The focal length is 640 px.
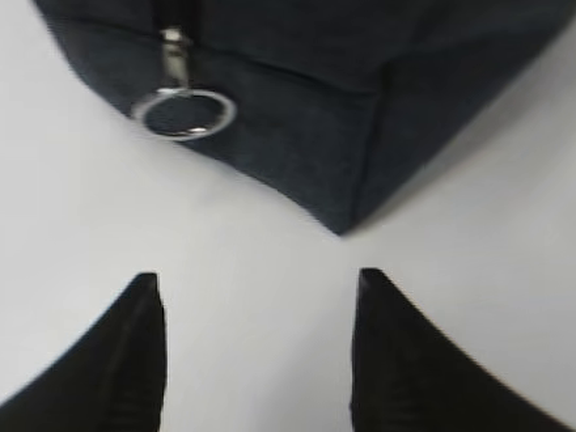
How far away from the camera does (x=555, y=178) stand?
0.266 metres

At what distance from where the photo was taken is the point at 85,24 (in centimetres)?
18.1

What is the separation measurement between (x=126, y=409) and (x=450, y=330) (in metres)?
0.180

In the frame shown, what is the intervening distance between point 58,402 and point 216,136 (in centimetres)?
15.2

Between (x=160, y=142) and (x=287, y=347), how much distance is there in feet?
0.325

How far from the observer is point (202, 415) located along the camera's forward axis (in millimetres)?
239

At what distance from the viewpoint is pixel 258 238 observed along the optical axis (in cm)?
25.7

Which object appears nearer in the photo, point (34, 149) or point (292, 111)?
point (292, 111)

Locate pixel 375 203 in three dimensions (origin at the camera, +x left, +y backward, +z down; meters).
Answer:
(-0.030, -0.227, -0.004)

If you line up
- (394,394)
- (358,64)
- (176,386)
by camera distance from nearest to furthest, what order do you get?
(394,394) < (358,64) < (176,386)

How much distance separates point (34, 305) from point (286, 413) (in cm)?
10.5

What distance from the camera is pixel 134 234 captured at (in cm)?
25.7

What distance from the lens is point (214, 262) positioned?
10.02 inches

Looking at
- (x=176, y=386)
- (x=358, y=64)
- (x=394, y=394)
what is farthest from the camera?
(x=176, y=386)

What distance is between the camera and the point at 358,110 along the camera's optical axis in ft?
0.561

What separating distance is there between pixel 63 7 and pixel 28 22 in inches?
4.72

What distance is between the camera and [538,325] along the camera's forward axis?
250 millimetres

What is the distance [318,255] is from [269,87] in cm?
9.6

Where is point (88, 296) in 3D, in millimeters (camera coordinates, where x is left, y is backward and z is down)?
(78, -250, 31)

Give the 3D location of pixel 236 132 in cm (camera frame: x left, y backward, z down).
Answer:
(1.7, -21.1, -2.8)

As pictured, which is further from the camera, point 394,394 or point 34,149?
point 34,149

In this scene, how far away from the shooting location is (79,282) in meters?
0.251

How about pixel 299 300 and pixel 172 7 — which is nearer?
pixel 172 7
